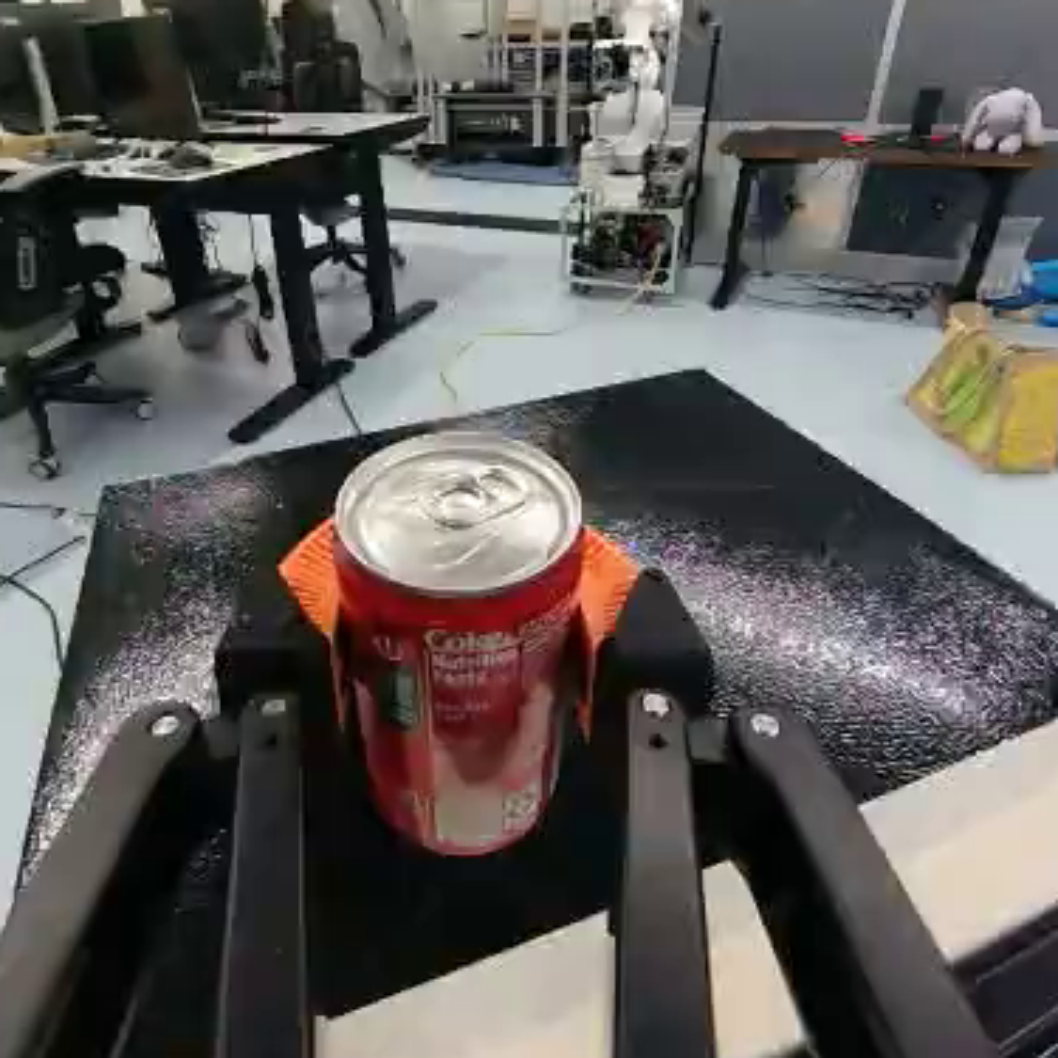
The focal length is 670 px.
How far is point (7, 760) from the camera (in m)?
1.133
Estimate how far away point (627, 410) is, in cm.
51.2
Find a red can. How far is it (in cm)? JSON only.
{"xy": [455, 526], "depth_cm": 14.5}
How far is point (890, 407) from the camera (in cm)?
211.7
